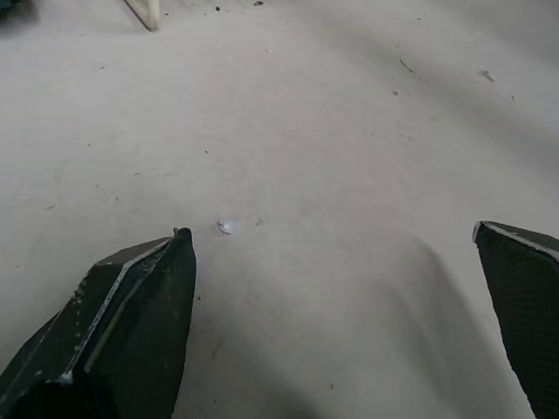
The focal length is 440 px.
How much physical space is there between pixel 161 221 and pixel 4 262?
0.036 m

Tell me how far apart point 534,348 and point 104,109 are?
0.426 ft

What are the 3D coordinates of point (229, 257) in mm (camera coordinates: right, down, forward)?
(-12, 12, 109)

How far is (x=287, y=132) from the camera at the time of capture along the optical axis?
0.468 feet

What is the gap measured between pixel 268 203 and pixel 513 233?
2.45 inches

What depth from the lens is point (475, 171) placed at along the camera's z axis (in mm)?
145

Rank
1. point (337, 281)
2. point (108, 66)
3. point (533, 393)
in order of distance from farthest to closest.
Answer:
point (108, 66) → point (337, 281) → point (533, 393)

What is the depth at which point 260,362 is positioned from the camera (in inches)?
3.68

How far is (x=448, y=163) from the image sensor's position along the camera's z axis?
0.479 ft

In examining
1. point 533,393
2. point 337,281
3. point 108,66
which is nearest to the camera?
point 533,393

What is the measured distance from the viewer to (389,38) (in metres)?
0.199

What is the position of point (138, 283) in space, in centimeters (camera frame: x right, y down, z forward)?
(-2.3, 1.2, 7.1)

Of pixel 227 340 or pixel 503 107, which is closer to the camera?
pixel 227 340

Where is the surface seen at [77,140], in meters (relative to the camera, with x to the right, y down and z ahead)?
(-0.058, -0.020, 0.126)

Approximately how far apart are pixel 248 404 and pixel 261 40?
0.143 m

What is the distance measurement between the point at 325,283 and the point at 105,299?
0.057 m

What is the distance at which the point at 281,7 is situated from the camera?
205 mm

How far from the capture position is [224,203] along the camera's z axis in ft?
0.393

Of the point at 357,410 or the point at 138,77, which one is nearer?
the point at 357,410

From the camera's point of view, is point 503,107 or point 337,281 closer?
point 337,281

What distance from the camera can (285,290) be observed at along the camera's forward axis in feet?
0.345

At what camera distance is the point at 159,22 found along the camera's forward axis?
0.174m

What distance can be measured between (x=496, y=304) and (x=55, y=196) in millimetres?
109
